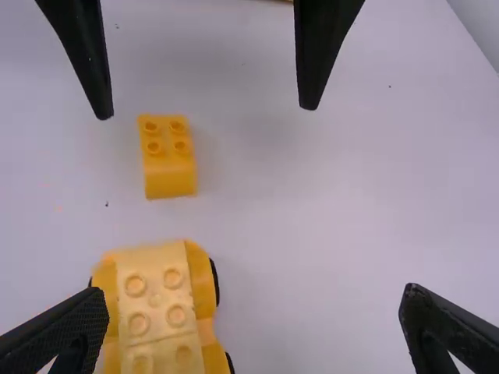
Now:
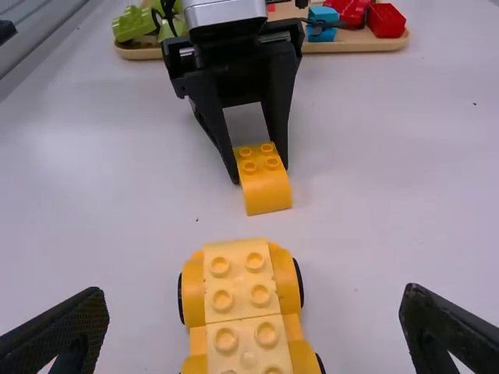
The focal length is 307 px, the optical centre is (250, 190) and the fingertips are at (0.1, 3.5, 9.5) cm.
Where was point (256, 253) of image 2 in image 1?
[173, 269]
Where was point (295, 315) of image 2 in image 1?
[209, 319]
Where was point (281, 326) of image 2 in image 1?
[197, 343]
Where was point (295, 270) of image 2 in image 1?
[211, 272]
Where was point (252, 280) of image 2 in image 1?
[169, 298]
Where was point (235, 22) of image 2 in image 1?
out of view
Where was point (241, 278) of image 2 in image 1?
[157, 296]
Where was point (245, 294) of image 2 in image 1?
[161, 313]
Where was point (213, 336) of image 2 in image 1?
[128, 364]
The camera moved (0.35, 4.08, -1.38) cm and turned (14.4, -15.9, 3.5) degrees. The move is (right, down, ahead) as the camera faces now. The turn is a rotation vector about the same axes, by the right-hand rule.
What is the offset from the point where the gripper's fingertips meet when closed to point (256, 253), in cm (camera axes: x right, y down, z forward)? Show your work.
Same point in image 1: (173, 269)
Lens distortion: small
Without the rotation = (173, 269) rotated by (-14.4, 15.9, -3.5) degrees = (265, 358)
Parallax in y = 358 − 253 = 105 px
Pixels from centre = 358 − 190 = 168 px
Depth = (focal length × move down − pixels from centre × move ahead) ÷ parallax = (307 × 4.08 − 168 × (-1.38)) ÷ 105 = (1252.56 − (-231.84)) ÷ 105 = 1484.4 ÷ 105 = 14.1 cm
Right of the camera = (x − centre x) × depth ÷ focal length = (256 − 250) × 14.1 ÷ 307 = 0.3 cm
Down from the camera = (y − centre y) × depth ÷ focal length = (253 − 190) × 14.1 ÷ 307 = 2.9 cm
From the fingertips = (right, down, depth) − fingertips = (0.3, 2.9, 14.1) − (0.1, 3.5, 9.5) = (0.2, -0.6, 4.6) cm
Would closing now pinch that exact spot? no
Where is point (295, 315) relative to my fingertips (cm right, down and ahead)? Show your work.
Same point in image 1: (209, 319)
Lens distortion: small
Without the rotation = (209, 319) rotated by (-14.4, 15.9, -3.5) degrees = (307, 424)
Parallax in y = 424 − 315 = 109 px
Pixels from centre = 424 − 190 = 234 px
Depth = (focal length × move down − pixels from centre × move ahead) ÷ parallax = (307 × 4.08 − 234 × (-1.38)) ÷ 109 = (1252.56 − (-322.92)) ÷ 109 = 1575.48 ÷ 109 = 14.5 cm
Right of the camera = (x − centre x) × depth ÷ focal length = (295 − 250) × 14.5 ÷ 307 = 2.1 cm
Down from the camera = (y − centre y) × depth ÷ focal length = (315 − 190) × 14.5 ÷ 307 = 5.9 cm
From the fingertips = (right, down, depth) − fingertips = (2.1, 5.9, 14.5) − (0.1, 3.5, 9.5) = (2.0, 2.4, 5.0) cm
Would closing now pinch that exact spot? no
